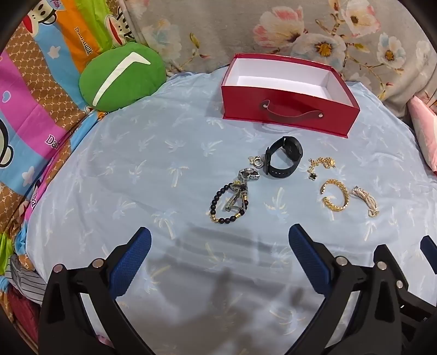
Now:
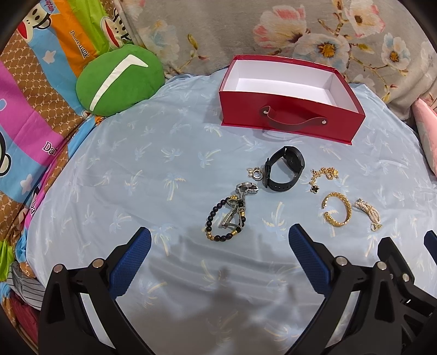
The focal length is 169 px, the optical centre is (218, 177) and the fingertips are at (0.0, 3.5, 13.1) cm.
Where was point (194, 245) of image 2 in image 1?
[198, 228]
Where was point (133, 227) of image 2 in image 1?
[137, 214]
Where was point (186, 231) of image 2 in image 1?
[190, 216]
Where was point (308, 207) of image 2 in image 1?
[307, 193]
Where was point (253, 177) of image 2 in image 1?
[254, 165]
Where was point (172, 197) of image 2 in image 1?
[177, 184]
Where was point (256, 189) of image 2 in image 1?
[258, 175]
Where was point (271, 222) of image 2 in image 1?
[273, 205]
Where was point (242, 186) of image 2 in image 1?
[245, 172]
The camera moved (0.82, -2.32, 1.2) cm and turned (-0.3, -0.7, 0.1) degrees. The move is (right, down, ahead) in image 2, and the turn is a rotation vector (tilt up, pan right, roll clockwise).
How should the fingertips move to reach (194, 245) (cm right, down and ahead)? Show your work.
Same point in image 1: (198, 228)
Lens distortion: too large to triangulate
Estimated depth ≈ 21.8 cm
Right of the camera ≈ -3.3 cm
Down from the camera ≈ 9.5 cm
From the fingertips = (right, down, depth) - fingertips = (-3.3, 9.5, 21.8) - (0.0, 3.5, 13.1) = (-3.3, 6.0, 8.7) cm
Between the fingers? no
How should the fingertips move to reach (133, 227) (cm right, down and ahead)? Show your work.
Same point in image 1: (137, 214)
Lens distortion: too large to triangulate
Estimated depth ≈ 24.0 cm
Right of the camera ≈ -13.9 cm
Down from the camera ≈ 8.2 cm
From the fingertips = (right, down, depth) - fingertips = (-13.9, 8.2, 24.0) - (0.0, 3.5, 13.1) = (-13.9, 4.7, 10.9) cm
Between the fingers? no
